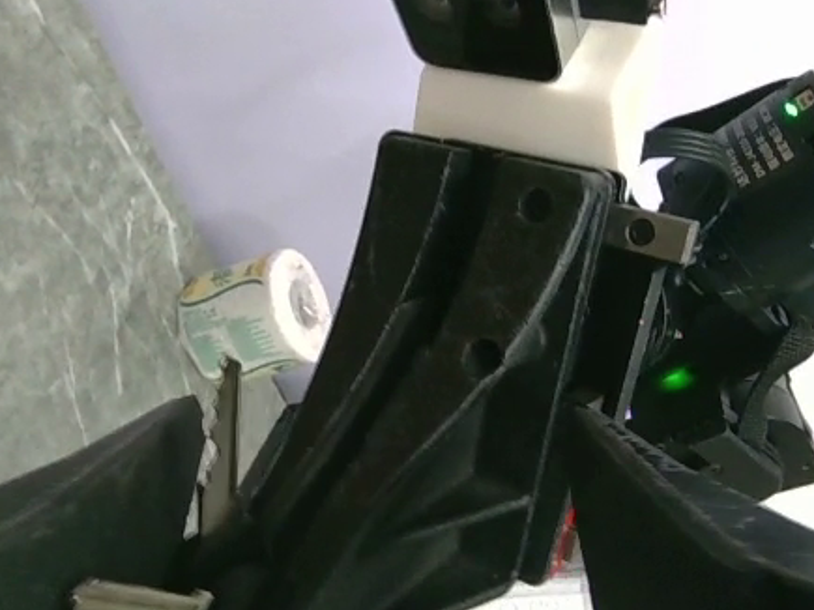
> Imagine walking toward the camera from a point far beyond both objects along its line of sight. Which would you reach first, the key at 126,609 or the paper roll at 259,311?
The paper roll
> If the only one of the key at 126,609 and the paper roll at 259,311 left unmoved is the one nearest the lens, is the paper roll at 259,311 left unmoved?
No
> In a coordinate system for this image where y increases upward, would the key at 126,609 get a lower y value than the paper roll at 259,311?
Yes
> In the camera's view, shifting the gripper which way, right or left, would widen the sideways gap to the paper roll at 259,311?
Right
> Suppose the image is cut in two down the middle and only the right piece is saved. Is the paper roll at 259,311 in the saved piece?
No
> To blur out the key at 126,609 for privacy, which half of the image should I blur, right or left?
Left
